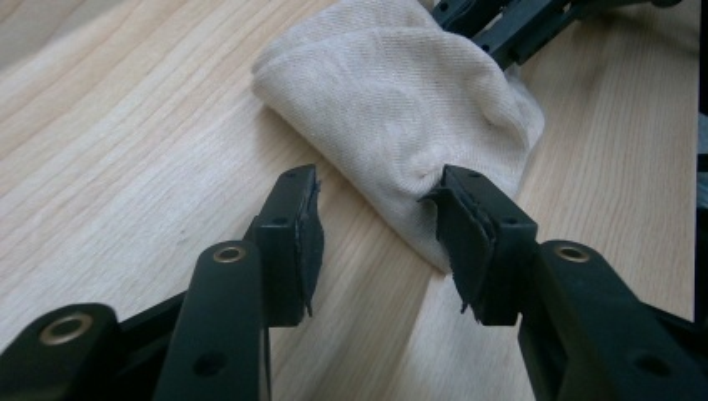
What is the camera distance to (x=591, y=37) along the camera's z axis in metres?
0.195

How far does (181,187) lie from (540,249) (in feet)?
0.318

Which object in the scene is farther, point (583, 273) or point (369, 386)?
point (369, 386)

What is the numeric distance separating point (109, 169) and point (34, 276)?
0.110 feet

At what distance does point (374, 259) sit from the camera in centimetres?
11.0

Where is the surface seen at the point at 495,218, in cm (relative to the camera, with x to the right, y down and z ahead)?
(2.8, 0.3, 7.3)

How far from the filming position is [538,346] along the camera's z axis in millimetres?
68

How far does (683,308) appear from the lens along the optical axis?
0.409 feet

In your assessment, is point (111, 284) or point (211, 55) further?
point (211, 55)

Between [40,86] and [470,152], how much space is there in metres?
0.137

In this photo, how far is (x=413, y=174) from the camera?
0.100 metres

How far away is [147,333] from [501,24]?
133 mm

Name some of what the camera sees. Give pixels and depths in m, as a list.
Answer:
- sock (401, 92): 0.103 m

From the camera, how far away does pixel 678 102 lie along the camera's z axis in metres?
0.183

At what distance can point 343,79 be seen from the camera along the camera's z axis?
99 mm

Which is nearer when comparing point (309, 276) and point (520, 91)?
point (309, 276)

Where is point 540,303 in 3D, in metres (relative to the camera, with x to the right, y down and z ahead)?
(0.035, 0.019, 0.068)

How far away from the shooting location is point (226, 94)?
0.128 m
